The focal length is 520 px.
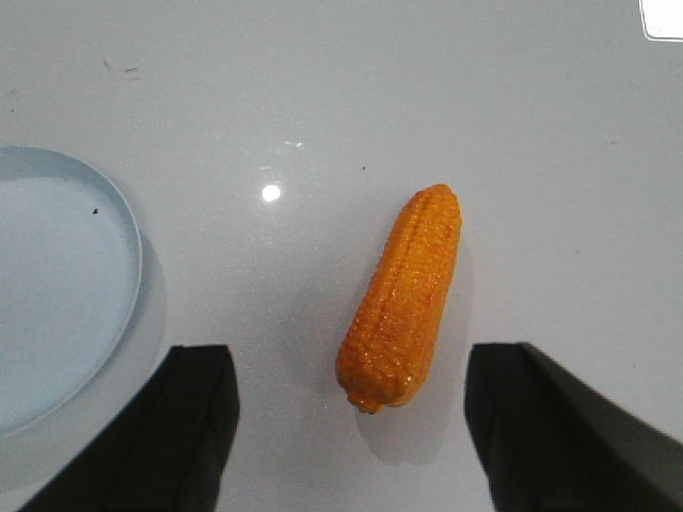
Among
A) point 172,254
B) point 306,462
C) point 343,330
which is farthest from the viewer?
point 172,254

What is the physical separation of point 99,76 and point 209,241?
17.2cm

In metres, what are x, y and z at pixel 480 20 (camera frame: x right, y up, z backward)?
(0.108, 0.169, -0.400)

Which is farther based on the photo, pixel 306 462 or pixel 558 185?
pixel 558 185

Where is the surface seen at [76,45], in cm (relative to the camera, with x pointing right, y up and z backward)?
(-20.6, 15.6, -41.8)

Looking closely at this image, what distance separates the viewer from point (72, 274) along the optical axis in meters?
0.336

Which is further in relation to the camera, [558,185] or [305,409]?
[558,185]

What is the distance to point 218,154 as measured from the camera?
367 mm

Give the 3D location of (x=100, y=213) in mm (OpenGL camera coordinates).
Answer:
(-158, 20, -353)

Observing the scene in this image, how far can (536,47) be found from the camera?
15.19 inches

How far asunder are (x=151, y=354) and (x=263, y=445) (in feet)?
0.282

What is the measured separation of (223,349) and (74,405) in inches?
9.55

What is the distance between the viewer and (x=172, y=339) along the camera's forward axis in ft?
1.031

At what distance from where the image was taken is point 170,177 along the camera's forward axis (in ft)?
1.187

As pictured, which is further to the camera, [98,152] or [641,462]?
[98,152]

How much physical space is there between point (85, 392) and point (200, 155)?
0.549 feet

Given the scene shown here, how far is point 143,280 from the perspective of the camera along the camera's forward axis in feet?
1.088

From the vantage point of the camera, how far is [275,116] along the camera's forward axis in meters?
0.377

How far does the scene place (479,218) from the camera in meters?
0.333

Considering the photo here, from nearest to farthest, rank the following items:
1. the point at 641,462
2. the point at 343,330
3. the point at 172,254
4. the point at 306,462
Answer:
the point at 641,462 < the point at 306,462 < the point at 343,330 < the point at 172,254

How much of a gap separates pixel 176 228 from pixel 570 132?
26.9 centimetres

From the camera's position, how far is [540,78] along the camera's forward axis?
1.228 ft

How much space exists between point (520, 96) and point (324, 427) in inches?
10.11
